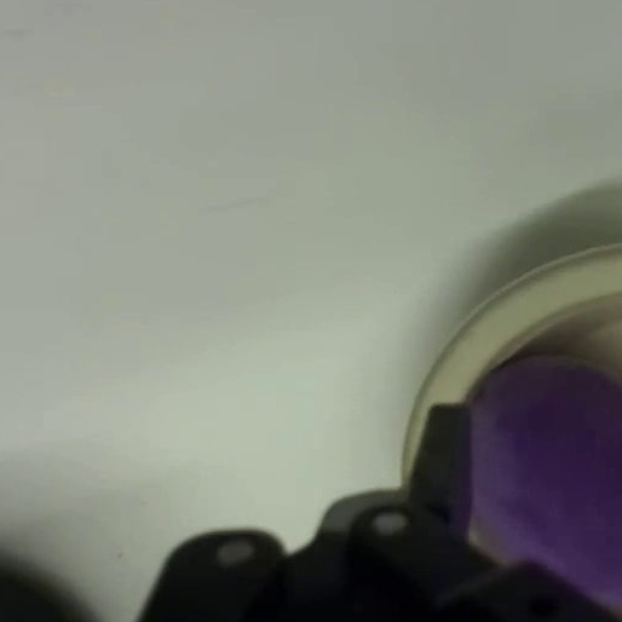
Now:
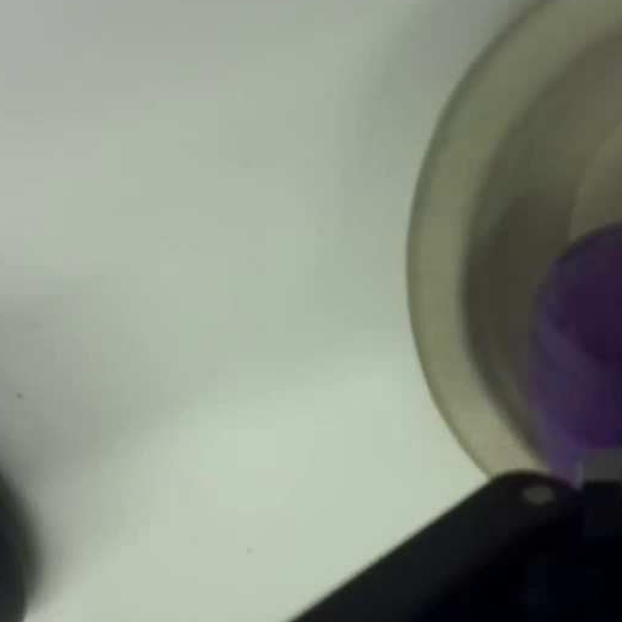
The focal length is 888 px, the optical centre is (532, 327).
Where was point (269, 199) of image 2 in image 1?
[317, 412]
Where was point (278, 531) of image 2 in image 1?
out of view
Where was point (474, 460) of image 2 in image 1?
hidden
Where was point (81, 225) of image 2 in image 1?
[176, 430]
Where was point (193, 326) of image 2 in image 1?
[254, 500]
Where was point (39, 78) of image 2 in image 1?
[155, 331]
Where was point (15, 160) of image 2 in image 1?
[131, 385]
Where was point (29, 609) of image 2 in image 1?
out of view
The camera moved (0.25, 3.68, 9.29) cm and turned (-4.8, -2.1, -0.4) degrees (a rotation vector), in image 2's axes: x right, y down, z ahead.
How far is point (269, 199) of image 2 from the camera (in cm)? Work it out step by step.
Same point in image 1: (317, 412)
Lens distortion: small
With the camera's turn undone = (317, 412) rotated by (4.8, 2.1, 0.4) degrees = (352, 336)
Parallax in y = 336 - 199 = 137 px
Pixels from centre = 336 - 327 = 9 px
Depth = (focal length · move down - pixels from centre · move ahead) / parallax = (888 · 3.68 - 9 · 9.29) / 137 = (3267.84 - 83.61) / 137 = 3184.23 / 137 = 23.2 cm
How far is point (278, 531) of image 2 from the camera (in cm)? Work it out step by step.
Same point in image 1: out of view, so can't triangulate
Estimated depth ≈ 28.0 cm
